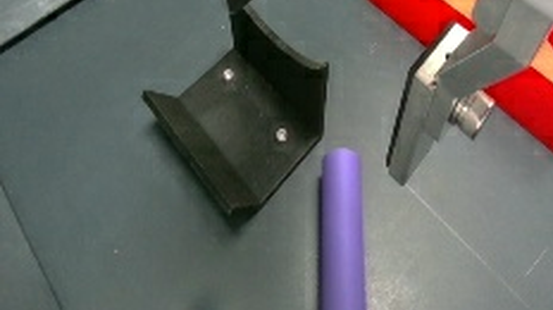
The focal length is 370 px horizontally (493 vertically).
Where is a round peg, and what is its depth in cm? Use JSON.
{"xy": [346, 299], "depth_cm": 24.9}
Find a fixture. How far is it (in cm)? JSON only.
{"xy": [244, 127], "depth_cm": 34.0}
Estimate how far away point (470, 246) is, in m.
0.30
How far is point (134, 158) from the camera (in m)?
0.33
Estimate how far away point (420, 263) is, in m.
0.29
